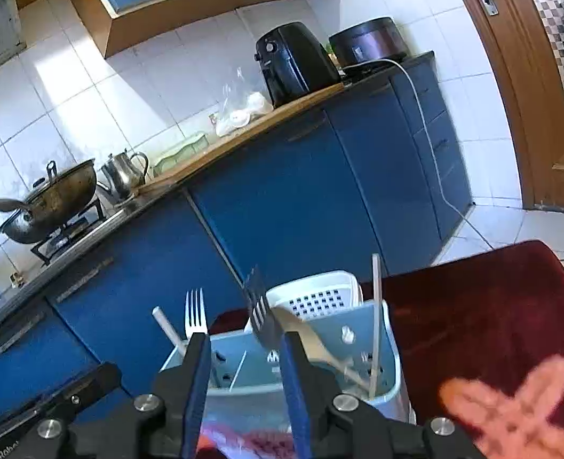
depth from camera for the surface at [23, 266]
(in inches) 34 in
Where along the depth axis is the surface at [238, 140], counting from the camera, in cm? 72 cm
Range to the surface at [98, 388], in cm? 16 cm
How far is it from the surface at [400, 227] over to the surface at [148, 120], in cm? 99 cm
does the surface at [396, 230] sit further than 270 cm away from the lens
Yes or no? no
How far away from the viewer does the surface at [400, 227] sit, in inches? 44 in
